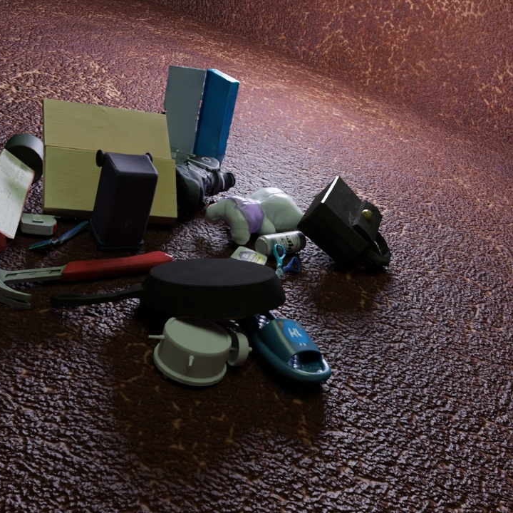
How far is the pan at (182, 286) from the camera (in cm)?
99.8
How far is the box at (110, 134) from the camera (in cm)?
126.8
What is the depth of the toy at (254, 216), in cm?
134.1
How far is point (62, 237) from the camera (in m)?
1.125
